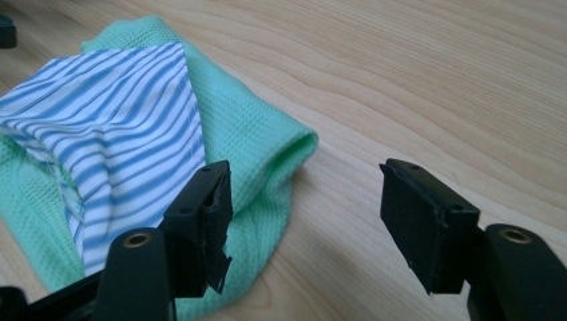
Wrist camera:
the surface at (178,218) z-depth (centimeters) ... 6.5
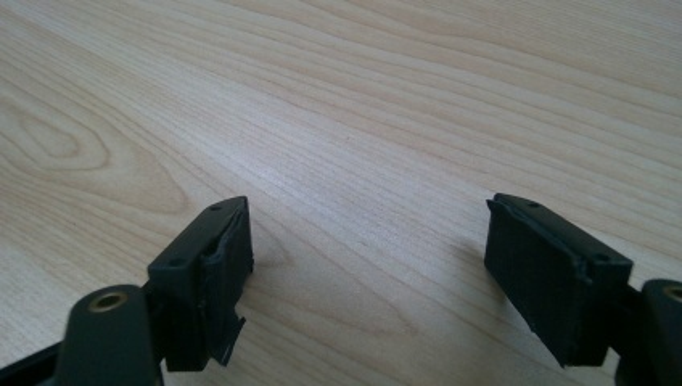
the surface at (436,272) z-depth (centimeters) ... 10.6
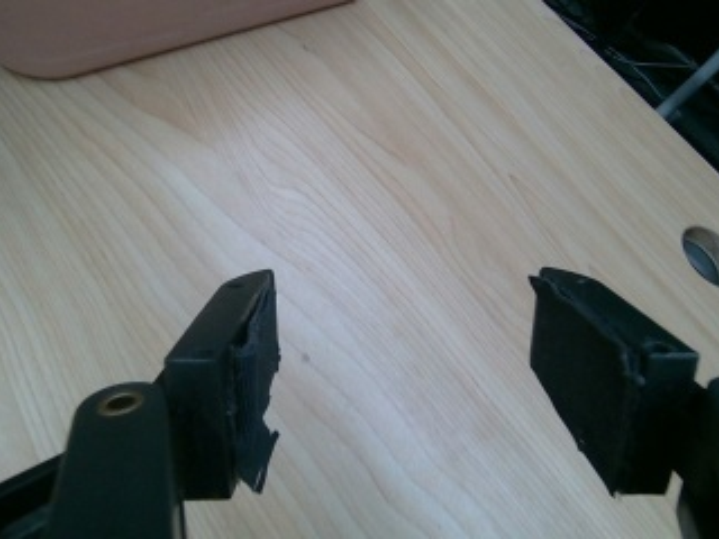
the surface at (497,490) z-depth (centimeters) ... 22.1
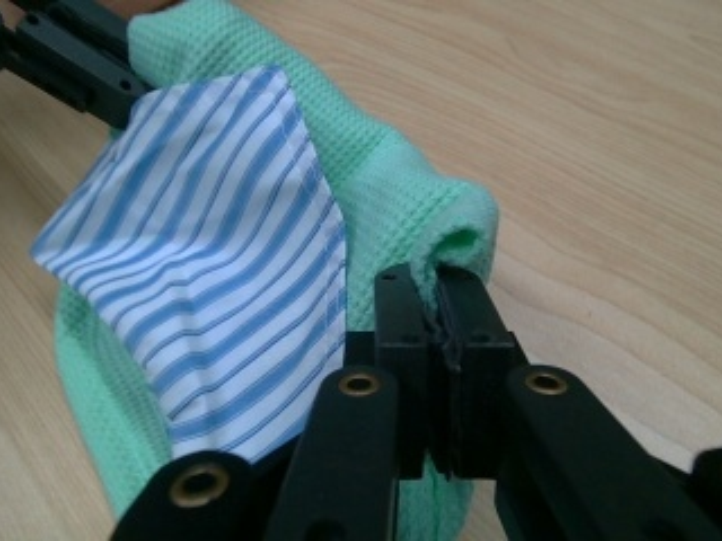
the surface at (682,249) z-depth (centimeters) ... 17.5
